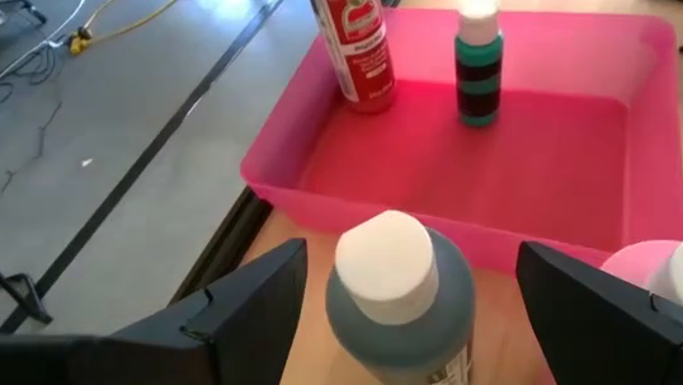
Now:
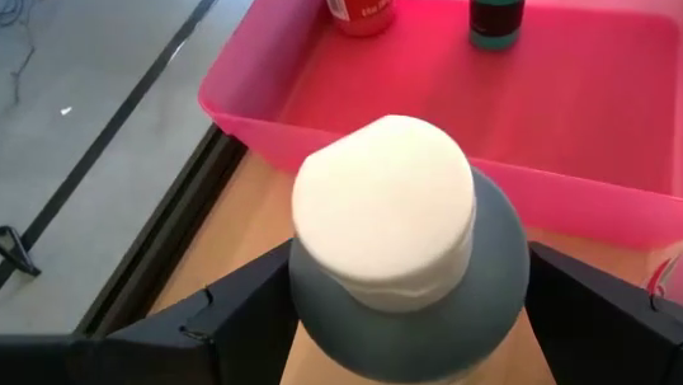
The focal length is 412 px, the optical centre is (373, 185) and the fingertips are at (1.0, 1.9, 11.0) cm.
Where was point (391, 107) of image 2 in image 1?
[394, 176]
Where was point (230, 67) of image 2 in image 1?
[263, 146]
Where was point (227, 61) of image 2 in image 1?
[262, 141]
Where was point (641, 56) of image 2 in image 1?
[596, 131]
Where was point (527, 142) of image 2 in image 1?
[506, 206]
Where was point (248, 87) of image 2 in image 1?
[276, 161]
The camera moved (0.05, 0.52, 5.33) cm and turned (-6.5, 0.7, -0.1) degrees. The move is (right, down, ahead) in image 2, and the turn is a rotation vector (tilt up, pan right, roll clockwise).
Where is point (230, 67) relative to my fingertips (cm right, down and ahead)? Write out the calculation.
In image 1: (263, 146)
Lens distortion: small
With the camera's turn undone = (263, 146) rotated by (6.5, -0.7, 0.1) degrees = (256, 98)
Parallax in y = 98 - 67 = 31 px
Pixels from centre = 98 - 185 = -87 px
Depth = (focal length * move down - pixels from centre * move ahead) / parallax = (412 * 0.52 - (-87) * 5.33) / 31 = (214.24 - (-463.71)) / 31 = 677.95 / 31 = 21.9 cm
Right of the camera = (x - centre x) * depth / focal length = (230 - 373) * 21.9 / 412 = -7.6 cm
Down from the camera = (y - centre y) * depth / focal length = (67 - 185) * 21.9 / 412 = -6.3 cm
Offset = (right, down, depth) - fingertips = (-7.6, -6.3, 21.9) - (1.0, 1.9, 11.0) = (-8.6, -8.2, 10.9) cm
Between the fingers? no
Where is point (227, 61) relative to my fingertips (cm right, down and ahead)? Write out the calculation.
In image 1: (262, 141)
Lens distortion: small
With the camera's turn undone = (262, 141) rotated by (6.5, -0.7, 0.1) degrees = (255, 92)
Parallax in y = 92 - 61 = 31 px
Pixels from centre = 92 - 185 = -93 px
Depth = (focal length * move down - pixels from centre * move ahead) / parallax = (412 * 0.52 - (-93) * 5.33) / 31 = (214.24 - (-495.69)) / 31 = 709.93 / 31 = 22.9 cm
Right of the camera = (x - centre x) * depth / focal length = (227 - 373) * 22.9 / 412 = -8.1 cm
Down from the camera = (y - centre y) * depth / focal length = (61 - 185) * 22.9 / 412 = -6.9 cm
Offset = (right, down, depth) - fingertips = (-8.1, -6.9, 22.9) - (1.0, 1.9, 11.0) = (-9.1, -8.8, 11.9) cm
Between the fingers? no
